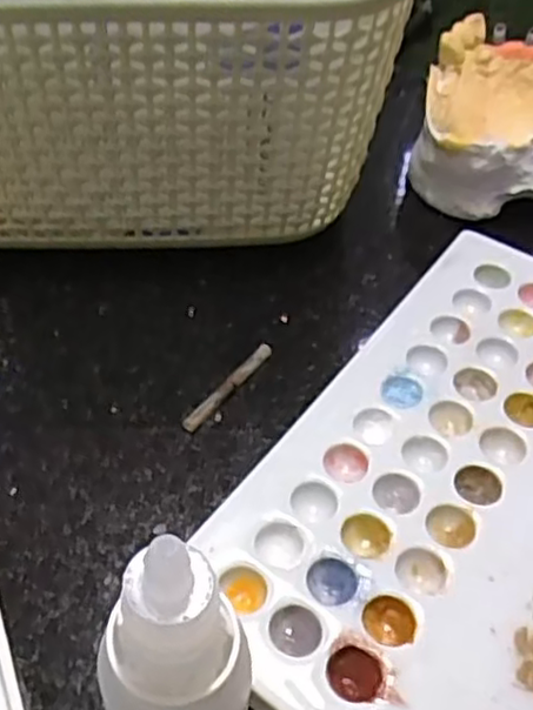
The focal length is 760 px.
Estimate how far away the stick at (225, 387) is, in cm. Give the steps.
Opposite edges: (185, 430), (270, 346)
Physical size ~ 3.3 cm
Size in the image = sqrt((270 - 185)**2 + (430 - 346)**2) = 120 px
Distance = focal length * physical size / size in the image = 760 * 3.3 / 120 = 20.9 cm
